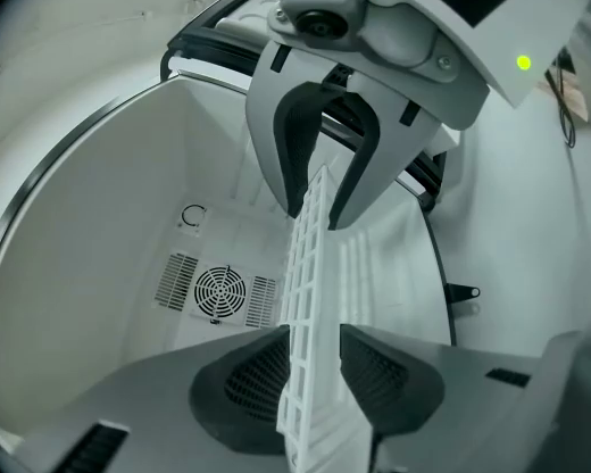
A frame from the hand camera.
Operator: depth from camera for the spot at (x=277, y=131)
Robot: About 10.9 centimeters
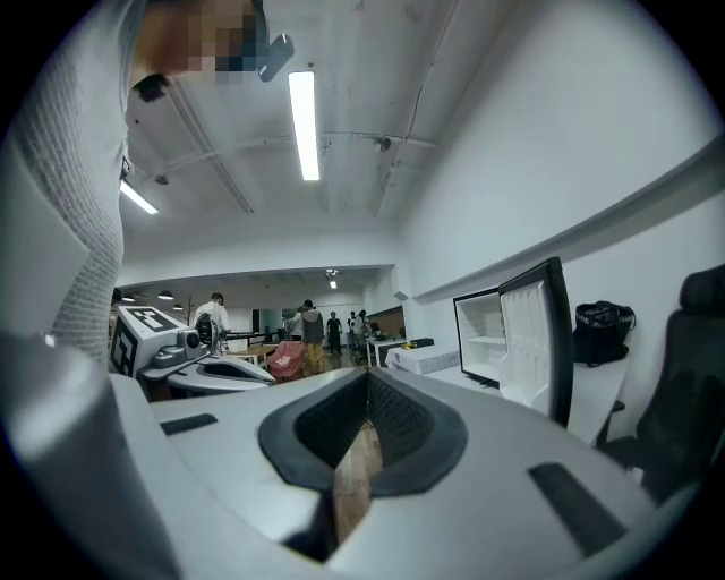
Operator: depth from camera for the spot at (x=389, y=244)
Robot: About 289.9 centimeters
